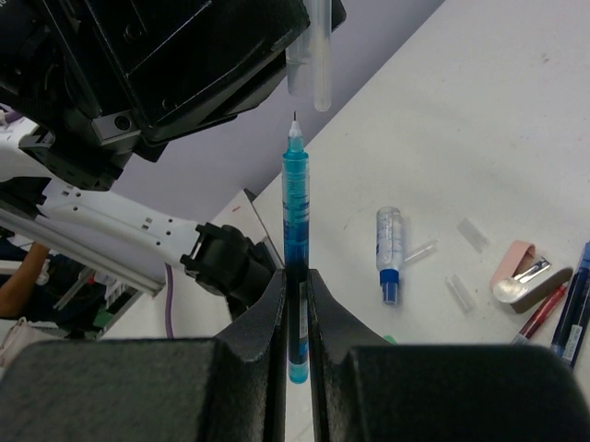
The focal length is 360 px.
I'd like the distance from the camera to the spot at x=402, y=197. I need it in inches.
about 19.8 in
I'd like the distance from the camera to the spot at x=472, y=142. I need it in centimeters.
about 47.4 cm
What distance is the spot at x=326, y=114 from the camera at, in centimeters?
about 77.6 cm
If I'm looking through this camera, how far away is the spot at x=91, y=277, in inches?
about 53.6 in
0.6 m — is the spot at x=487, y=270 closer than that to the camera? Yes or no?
yes
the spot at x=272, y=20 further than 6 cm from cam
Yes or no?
yes
